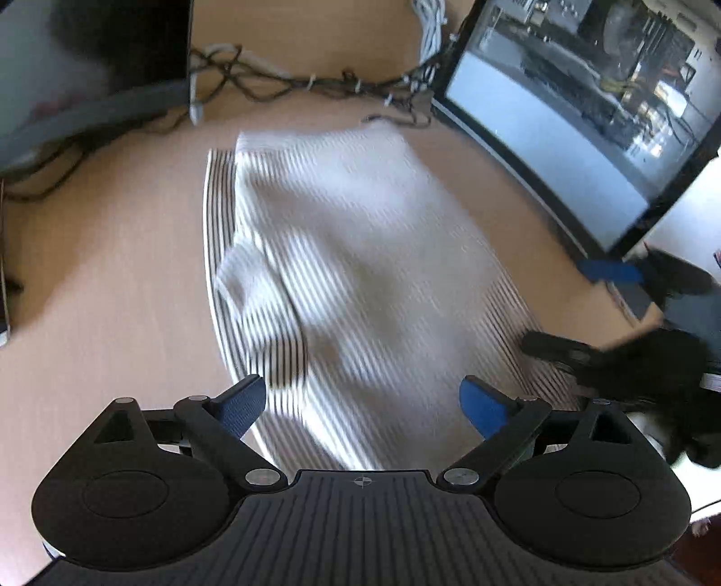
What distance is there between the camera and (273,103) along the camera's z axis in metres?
0.352

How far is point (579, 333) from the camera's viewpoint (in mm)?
283

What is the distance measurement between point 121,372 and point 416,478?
17.9 cm

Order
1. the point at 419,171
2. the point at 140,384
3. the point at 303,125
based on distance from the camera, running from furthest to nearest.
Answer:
1. the point at 303,125
2. the point at 419,171
3. the point at 140,384

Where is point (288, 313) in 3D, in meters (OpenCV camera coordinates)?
(-0.039, 0.009, 0.174)

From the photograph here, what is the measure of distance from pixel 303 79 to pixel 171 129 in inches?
7.25

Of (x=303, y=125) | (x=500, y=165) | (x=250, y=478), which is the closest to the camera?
(x=250, y=478)

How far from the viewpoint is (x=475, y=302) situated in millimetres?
210

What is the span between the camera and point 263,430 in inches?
6.16

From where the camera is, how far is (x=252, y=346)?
0.169m

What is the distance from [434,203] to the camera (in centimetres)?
24.5

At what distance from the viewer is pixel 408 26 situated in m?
0.378

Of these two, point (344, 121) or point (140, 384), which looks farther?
point (344, 121)

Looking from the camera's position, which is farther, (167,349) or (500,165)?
(500,165)

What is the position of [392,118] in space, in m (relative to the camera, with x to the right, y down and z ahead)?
(0.039, -0.237, 0.406)

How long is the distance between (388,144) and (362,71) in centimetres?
25.4

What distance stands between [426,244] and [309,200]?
0.277 ft

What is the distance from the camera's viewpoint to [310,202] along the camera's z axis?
218 millimetres

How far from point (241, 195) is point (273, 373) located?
11.8 centimetres

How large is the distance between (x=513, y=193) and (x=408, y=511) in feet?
1.382

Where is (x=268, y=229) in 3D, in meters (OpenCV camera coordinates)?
(-0.057, -0.040, 0.195)

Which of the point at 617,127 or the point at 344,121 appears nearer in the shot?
the point at 617,127

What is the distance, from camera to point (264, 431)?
0.156 metres
